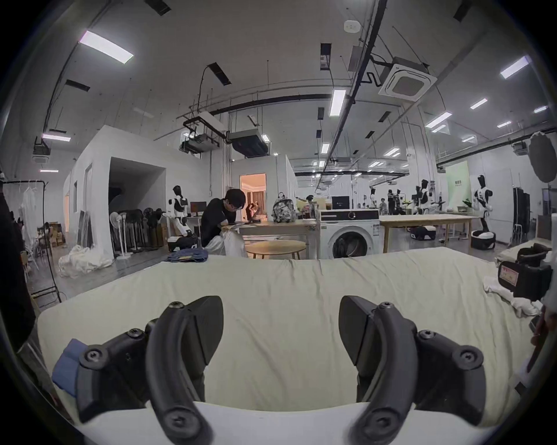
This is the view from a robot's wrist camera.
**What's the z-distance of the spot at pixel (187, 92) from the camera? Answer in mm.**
Close to 4081 millimeters.

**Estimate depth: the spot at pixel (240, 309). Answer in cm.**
That's 47 centimeters.

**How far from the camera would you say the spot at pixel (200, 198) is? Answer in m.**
Roughly 5.86 meters.

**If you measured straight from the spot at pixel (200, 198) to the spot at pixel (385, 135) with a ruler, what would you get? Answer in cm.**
Around 913 centimeters.

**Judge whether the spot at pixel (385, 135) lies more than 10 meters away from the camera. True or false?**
false

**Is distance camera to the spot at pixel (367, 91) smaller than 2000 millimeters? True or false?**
false

